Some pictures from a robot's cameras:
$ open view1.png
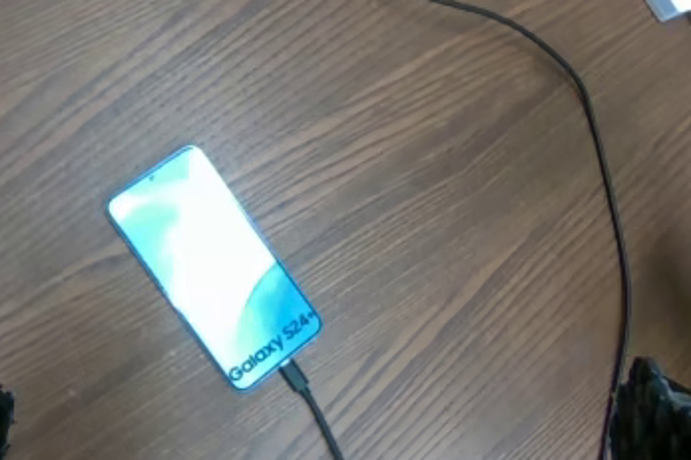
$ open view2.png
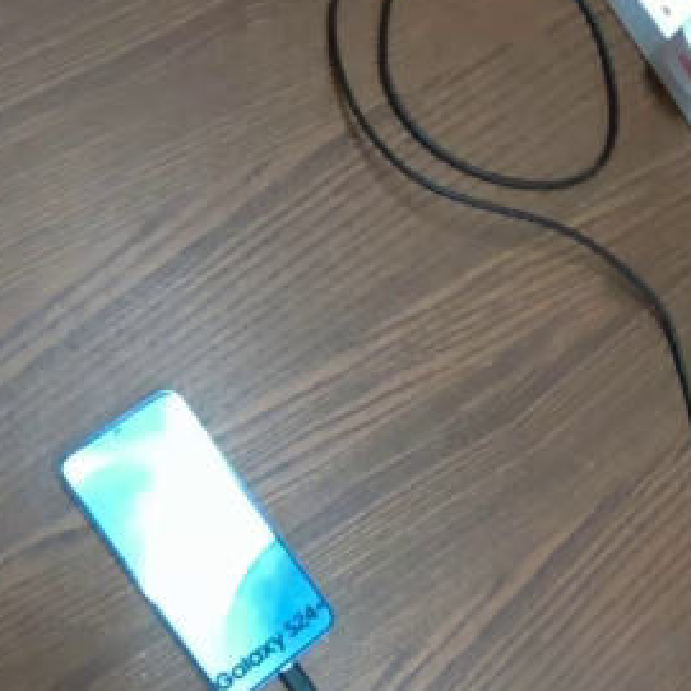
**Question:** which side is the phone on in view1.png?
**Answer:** Left.

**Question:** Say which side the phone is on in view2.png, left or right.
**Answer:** Left.

